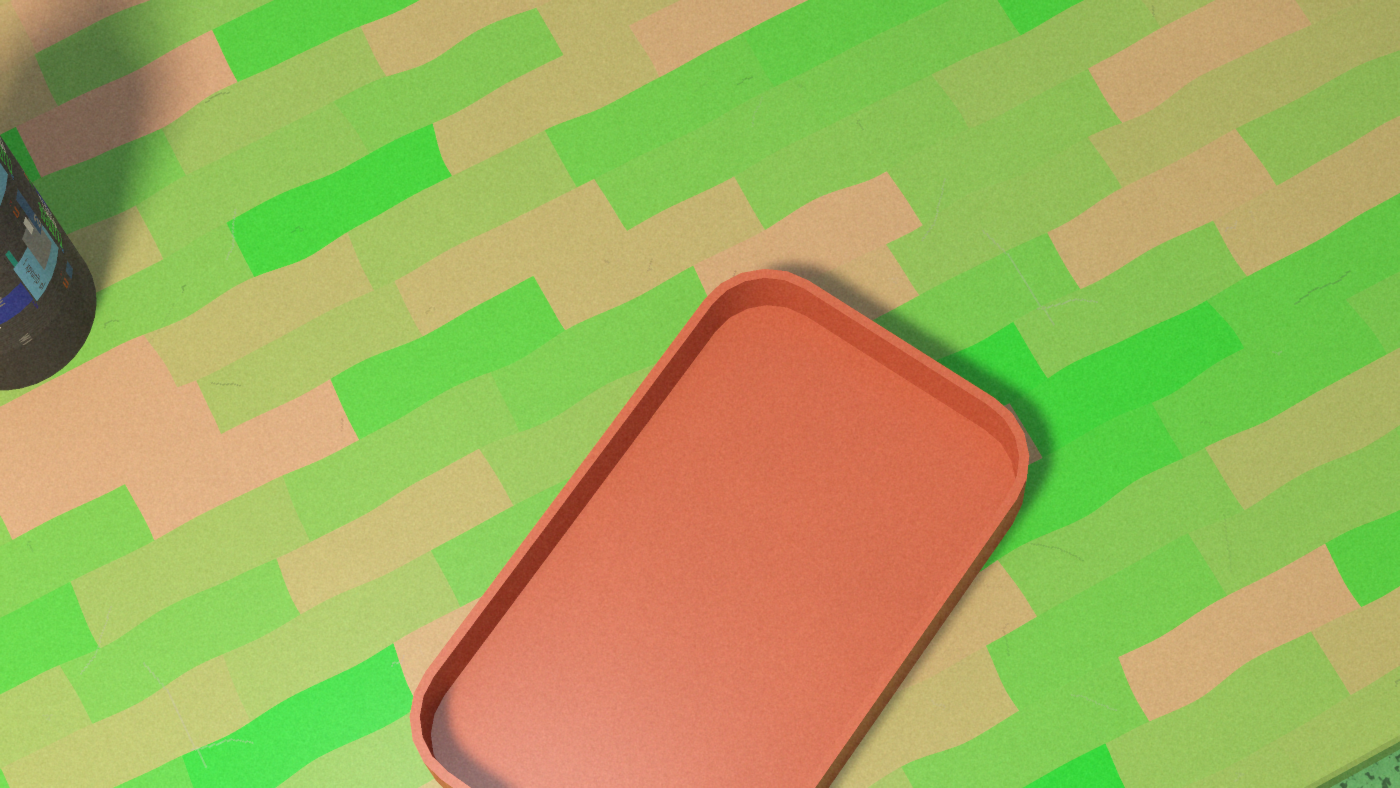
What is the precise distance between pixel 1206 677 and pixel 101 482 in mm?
470

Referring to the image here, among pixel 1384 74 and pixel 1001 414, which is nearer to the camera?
pixel 1001 414

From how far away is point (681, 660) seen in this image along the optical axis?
117.5 centimetres

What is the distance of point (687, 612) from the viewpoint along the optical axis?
1.181 metres

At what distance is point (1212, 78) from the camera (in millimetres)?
1253

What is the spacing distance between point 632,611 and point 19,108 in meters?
0.365

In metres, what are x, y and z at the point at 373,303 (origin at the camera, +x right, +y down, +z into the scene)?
(-0.141, -0.039, 1.239)

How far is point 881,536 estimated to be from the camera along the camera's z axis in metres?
1.188

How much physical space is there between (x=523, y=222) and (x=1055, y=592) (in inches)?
11.07

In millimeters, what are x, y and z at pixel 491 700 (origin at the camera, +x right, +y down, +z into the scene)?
(-85, 126, 1173)

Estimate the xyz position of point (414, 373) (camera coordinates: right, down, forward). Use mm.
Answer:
(-122, -9, 1227)

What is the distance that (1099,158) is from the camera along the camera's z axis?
124.3 centimetres

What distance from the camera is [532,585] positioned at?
118.9cm

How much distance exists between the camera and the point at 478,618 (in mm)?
1154

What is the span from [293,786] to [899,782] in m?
0.247

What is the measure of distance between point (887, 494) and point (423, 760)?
222 millimetres

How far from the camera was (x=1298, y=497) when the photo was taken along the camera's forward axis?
1.187 metres

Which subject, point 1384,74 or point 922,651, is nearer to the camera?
point 922,651

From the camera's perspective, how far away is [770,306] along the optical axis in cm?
122.5

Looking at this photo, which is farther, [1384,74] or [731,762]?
[1384,74]

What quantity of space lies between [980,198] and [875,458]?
5.05 inches
